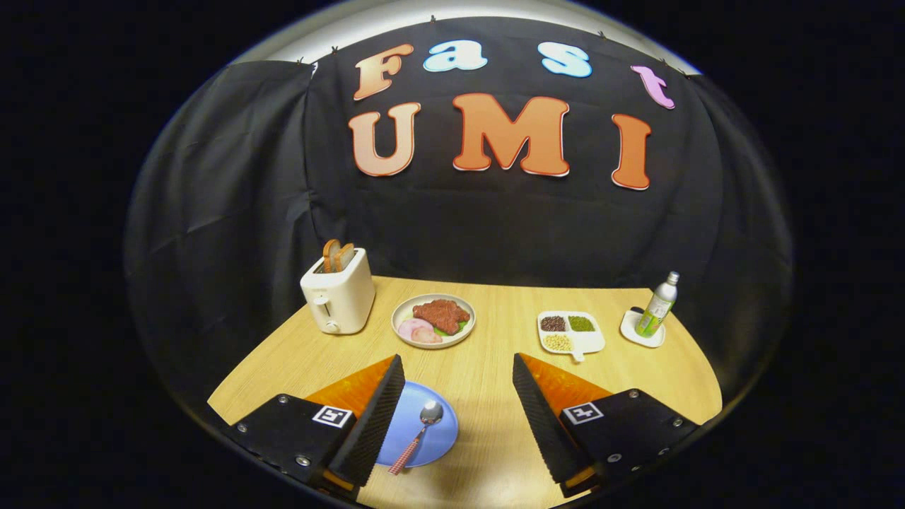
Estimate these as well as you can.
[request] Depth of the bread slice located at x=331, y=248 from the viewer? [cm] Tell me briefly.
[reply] Looks like 49.2 centimeters.
